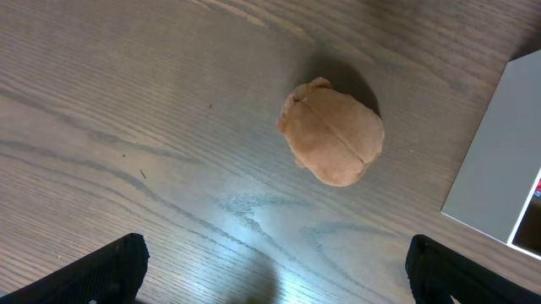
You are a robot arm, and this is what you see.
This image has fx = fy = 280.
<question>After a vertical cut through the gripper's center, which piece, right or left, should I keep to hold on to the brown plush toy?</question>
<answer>right</answer>
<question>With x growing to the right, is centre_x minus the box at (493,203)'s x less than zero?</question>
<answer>yes</answer>
